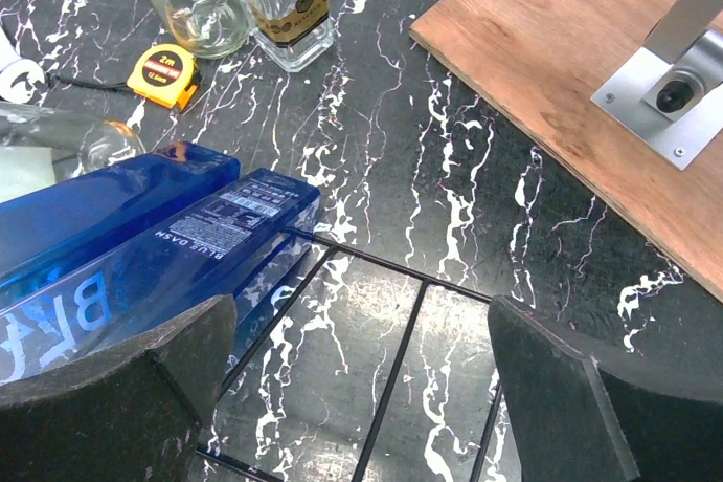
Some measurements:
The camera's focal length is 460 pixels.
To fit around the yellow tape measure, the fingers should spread 60 millimetres.
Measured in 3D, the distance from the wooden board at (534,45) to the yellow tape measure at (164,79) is 349 millimetres.
